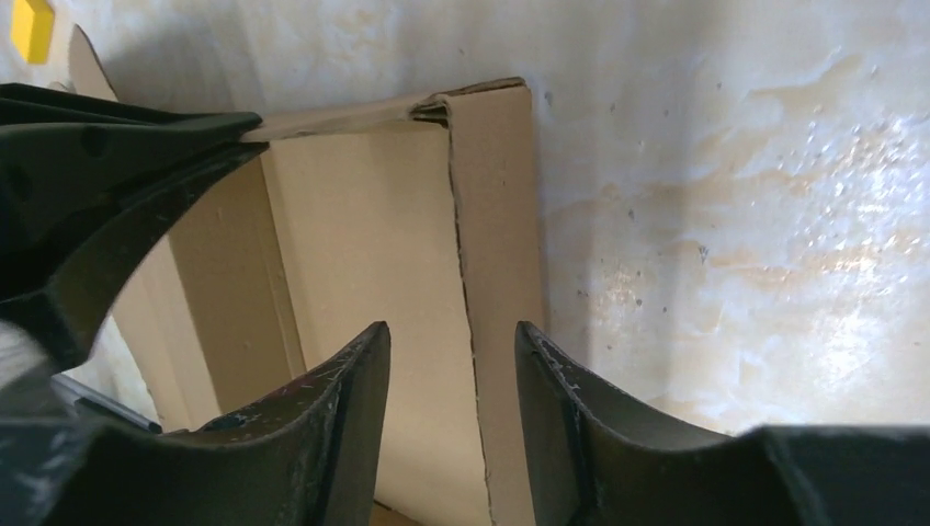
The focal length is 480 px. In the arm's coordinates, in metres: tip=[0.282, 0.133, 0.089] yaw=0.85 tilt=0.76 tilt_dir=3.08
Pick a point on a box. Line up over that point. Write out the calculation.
Box: pixel (370, 227)
Where the gripper would land: (491, 305)
Error right in the picture ~ -0.097 m
Error up in the picture ~ 0.009 m
Picture right, in the arm's axes = (cos(yaw), sin(yaw)) = (cos(0.85), sin(0.85)) = (0.660, 0.751)
Picture up, in the arm's axes = (-sin(yaw), cos(yaw)) = (-0.751, 0.660)
Move = error right * picture right + error up * picture up = -0.097 * (0.660, 0.751) + 0.009 * (-0.751, 0.660) = (-0.071, -0.067) m
New position = tip + move = (0.282, 0.133) + (-0.071, -0.067) = (0.211, 0.066) m
Distance to move = sqrt((-0.071)**2 + (-0.067)**2) = 0.098 m
Lined up to begin with (within 0.02 m)? 0.098 >= 0.02, so no
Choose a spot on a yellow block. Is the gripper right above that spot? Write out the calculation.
Yellow block: pixel (27, 27)
Where the gripper would land: (491, 305)
Error right in the picture ~ -0.403 m
Error up in the picture ~ 0.129 m
Picture right, in the arm's axes = (cos(yaw), sin(yaw)) = (cos(0.85), sin(0.85)) = (0.660, 0.751)
Picture up, in the arm's axes = (-sin(yaw), cos(yaw)) = (-0.751, 0.660)
Move = error right * picture right + error up * picture up = -0.403 * (0.660, 0.751) + 0.129 * (-0.751, 0.660) = (-0.363, -0.218) m
New position = tip + move = (0.282, 0.133) + (-0.363, -0.218) = (-0.081, -0.085) m
Distance to move = sqrt((-0.363)**2 + (-0.218)**2) = 0.423 m
Lined up (within 0.02 m)? 0.423 >= 0.02, so no
